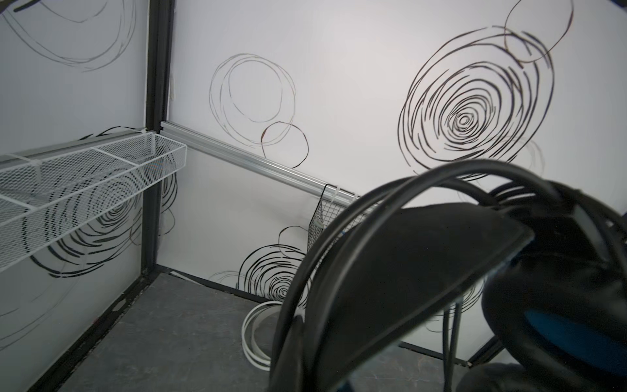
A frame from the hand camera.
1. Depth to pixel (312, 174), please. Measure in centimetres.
Looks like 58.4 centimeters.
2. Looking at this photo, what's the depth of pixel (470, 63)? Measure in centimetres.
46.1 centimeters from the camera.
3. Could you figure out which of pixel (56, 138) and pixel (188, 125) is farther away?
Pixel (188, 125), it's more distant.
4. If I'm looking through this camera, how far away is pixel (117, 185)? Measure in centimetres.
About 37.5 centimeters from the camera.
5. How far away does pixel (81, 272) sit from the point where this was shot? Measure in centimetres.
Roughly 46.1 centimeters.
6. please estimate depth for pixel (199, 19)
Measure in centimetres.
45.8 centimeters, roughly.
